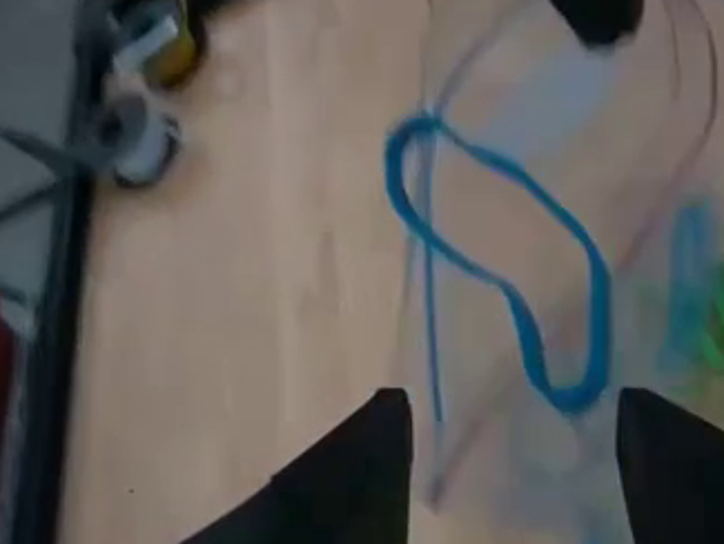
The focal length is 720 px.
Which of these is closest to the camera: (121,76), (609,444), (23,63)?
(609,444)

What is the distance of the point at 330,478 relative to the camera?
7.5cm

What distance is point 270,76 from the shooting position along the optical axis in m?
0.533

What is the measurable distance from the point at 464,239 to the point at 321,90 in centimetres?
17.2

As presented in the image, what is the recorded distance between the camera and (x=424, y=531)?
1.092 ft

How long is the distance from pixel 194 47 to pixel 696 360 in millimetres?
460

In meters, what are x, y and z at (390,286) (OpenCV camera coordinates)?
(0.017, 0.008, 0.400)

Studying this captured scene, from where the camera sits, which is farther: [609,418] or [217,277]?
[217,277]

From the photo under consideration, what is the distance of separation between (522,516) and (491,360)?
76 mm

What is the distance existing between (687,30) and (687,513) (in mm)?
350

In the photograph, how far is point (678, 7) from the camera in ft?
1.215

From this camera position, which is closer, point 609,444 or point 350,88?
point 609,444

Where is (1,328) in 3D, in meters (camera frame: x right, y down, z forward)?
(-0.602, 0.097, 1.302)

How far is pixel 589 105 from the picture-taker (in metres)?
0.376

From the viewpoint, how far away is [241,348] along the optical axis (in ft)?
1.449

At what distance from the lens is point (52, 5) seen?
238.8 centimetres

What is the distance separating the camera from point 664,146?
343 millimetres

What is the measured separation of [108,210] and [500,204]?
32.3 cm

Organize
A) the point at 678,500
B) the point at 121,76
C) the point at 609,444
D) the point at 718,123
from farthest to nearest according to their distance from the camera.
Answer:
the point at 121,76 > the point at 718,123 > the point at 609,444 > the point at 678,500

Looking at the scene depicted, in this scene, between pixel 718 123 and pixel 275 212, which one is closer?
pixel 718 123

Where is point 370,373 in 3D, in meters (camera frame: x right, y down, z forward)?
(0.006, 0.054, 0.385)

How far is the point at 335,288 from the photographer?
421 mm

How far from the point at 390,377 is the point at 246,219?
0.546 feet
